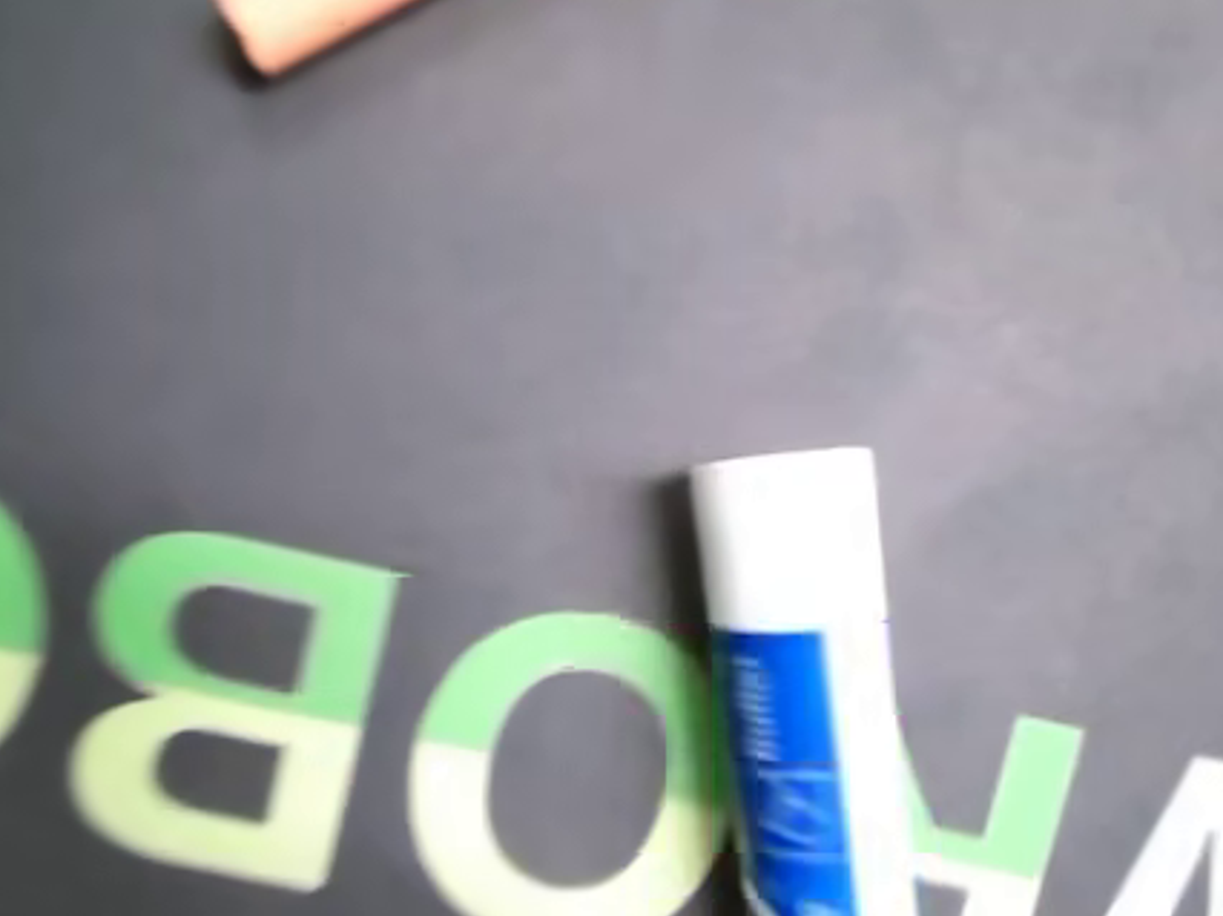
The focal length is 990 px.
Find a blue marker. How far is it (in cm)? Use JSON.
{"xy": [788, 524], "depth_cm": 10.1}
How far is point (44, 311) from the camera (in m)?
0.117
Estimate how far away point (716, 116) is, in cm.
11.5
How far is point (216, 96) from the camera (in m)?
0.115
